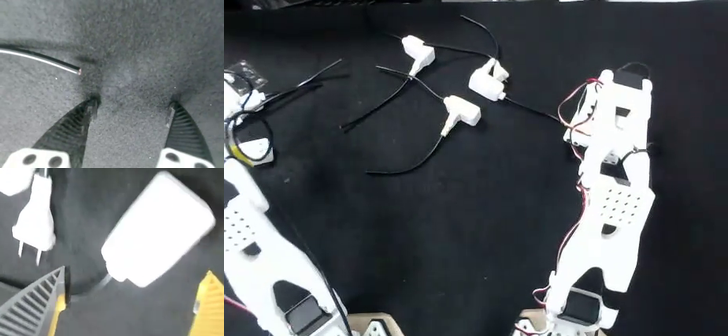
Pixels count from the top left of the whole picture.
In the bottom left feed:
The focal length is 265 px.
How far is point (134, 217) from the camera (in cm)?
12.7
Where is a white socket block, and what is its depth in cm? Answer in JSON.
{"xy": [158, 239], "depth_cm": 12.4}
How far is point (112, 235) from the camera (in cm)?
13.7
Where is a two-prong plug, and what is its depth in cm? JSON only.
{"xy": [35, 220], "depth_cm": 15.3}
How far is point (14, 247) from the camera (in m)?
0.177
